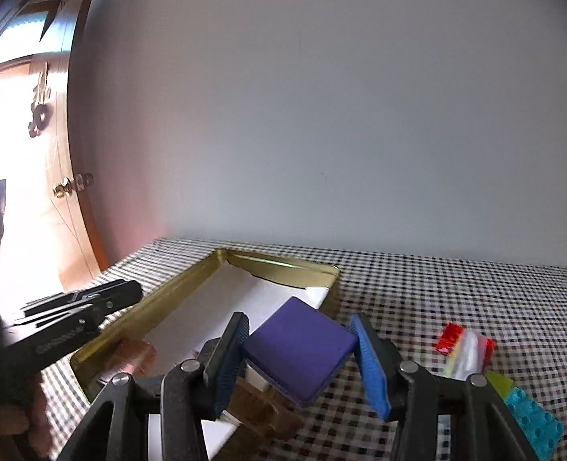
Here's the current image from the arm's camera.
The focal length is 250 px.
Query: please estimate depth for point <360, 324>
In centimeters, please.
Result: 10.3
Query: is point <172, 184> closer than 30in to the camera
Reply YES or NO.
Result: YES
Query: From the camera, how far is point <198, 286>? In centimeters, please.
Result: 36.6
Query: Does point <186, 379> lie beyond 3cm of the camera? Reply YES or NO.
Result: YES
